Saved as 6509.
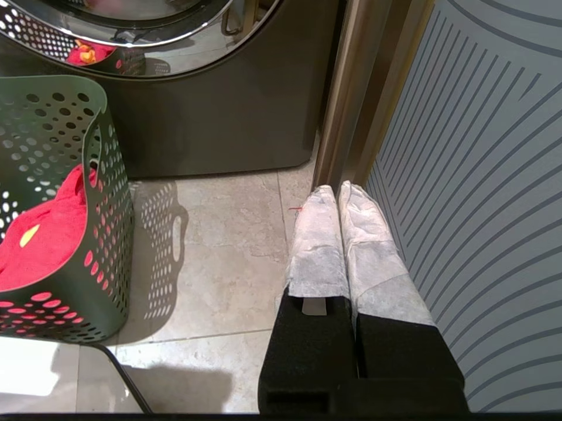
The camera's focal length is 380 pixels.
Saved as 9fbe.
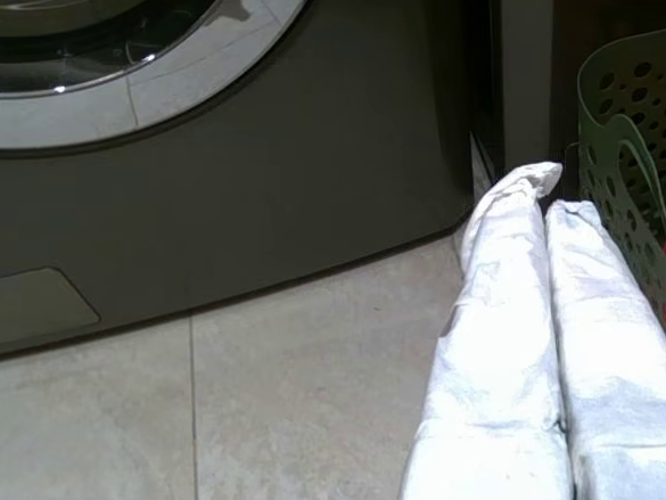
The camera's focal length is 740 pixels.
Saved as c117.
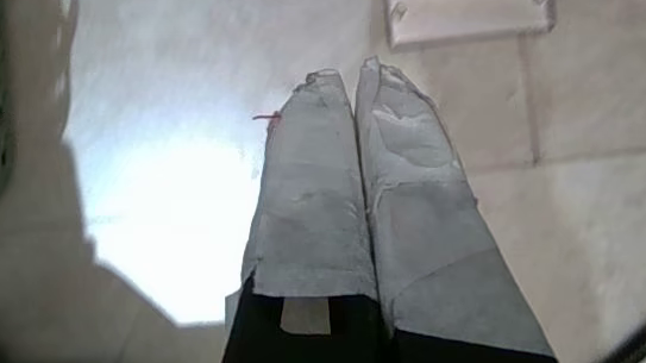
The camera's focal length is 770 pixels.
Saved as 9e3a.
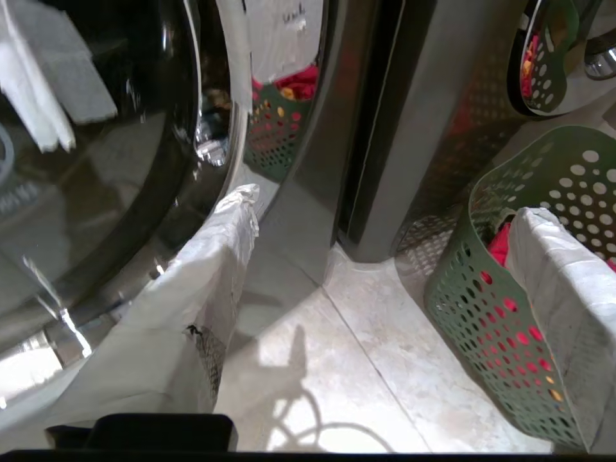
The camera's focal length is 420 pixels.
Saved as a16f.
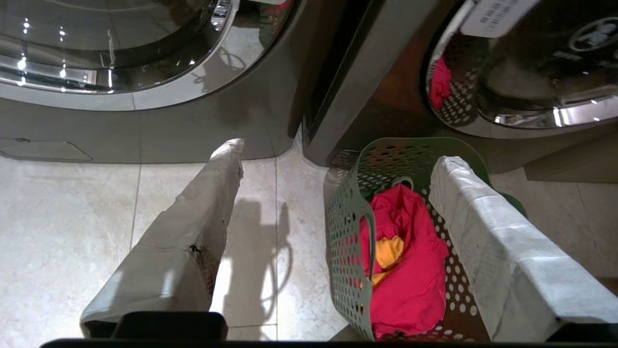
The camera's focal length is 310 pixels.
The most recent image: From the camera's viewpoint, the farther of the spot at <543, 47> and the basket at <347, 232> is the basket at <347, 232>.
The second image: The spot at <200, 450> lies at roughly 0.877 m from the camera.
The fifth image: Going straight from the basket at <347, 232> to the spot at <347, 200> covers 0.065 m.
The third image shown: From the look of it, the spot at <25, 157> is 0.748 m from the camera.
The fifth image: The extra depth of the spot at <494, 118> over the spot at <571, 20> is 0.213 m.
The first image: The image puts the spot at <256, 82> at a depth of 0.753 m.
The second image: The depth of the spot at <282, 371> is 0.921 m.
